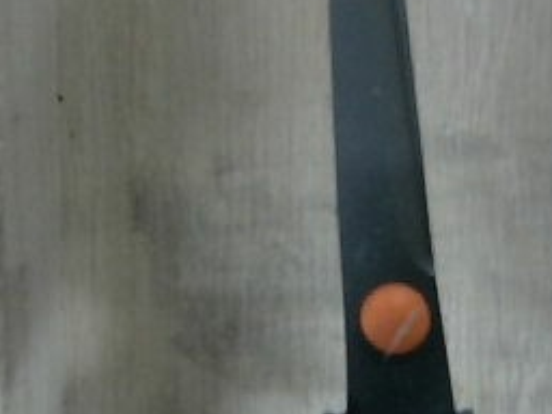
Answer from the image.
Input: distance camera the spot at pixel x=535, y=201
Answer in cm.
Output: 20.4
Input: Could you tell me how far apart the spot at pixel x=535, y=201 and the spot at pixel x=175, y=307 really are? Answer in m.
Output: 0.078
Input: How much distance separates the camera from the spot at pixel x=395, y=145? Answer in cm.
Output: 14.5
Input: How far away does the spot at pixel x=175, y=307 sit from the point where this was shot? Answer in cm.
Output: 21.1
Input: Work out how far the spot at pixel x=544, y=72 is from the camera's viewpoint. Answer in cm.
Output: 20.1
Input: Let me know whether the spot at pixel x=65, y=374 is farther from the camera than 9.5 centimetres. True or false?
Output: true
